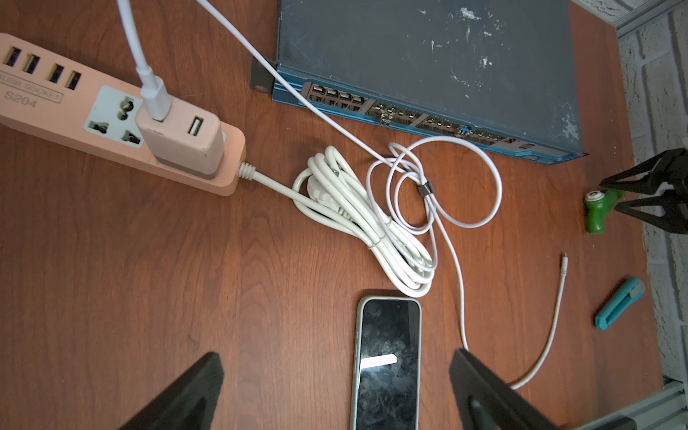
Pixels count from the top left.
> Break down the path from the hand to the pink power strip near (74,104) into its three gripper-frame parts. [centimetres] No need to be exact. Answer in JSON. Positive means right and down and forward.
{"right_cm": -18, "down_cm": -8, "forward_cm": 12}
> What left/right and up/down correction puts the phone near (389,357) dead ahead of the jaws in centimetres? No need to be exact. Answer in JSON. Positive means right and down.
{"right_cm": 5, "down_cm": 14}
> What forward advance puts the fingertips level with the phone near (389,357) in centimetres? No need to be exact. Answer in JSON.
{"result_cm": 10}
